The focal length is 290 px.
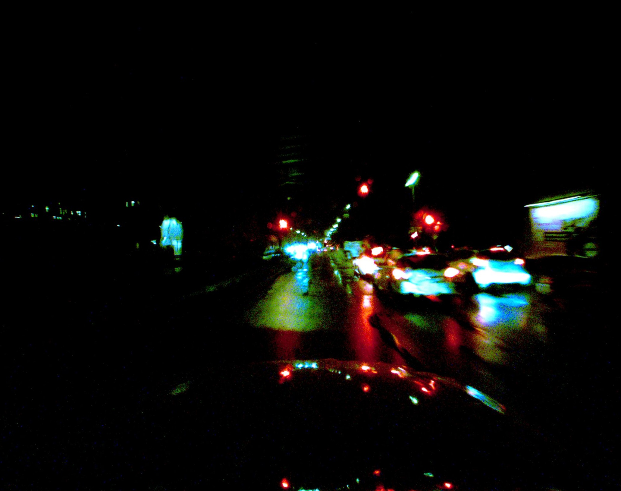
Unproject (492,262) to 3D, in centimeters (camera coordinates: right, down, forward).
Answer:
(592, 57, 978)

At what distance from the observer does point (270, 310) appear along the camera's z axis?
7109 mm

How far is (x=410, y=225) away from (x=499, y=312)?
3158 centimetres

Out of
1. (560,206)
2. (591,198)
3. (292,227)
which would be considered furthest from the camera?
(292,227)

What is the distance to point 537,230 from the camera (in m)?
15.5

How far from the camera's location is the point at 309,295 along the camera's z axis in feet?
30.3

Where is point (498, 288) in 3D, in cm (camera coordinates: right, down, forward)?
(611, 139, 977)

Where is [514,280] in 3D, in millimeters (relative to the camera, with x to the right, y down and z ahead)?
(6599, 1106, 9727)

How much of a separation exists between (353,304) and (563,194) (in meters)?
12.8

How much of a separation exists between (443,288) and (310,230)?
49.7m

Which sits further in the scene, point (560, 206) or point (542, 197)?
point (542, 197)

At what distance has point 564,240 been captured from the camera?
13890 mm

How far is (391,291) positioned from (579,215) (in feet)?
35.5

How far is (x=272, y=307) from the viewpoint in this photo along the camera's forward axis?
735 centimetres

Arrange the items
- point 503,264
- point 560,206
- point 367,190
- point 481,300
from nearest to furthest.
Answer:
point 481,300 < point 503,264 < point 560,206 < point 367,190

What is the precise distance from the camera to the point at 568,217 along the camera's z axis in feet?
44.8

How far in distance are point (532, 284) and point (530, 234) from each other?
8191 mm

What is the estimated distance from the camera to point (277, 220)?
23568mm

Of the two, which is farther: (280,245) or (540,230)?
(280,245)

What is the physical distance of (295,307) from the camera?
735 centimetres

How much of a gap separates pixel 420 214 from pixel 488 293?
31583mm

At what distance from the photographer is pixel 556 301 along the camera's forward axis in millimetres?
6631

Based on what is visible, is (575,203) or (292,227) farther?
(292,227)
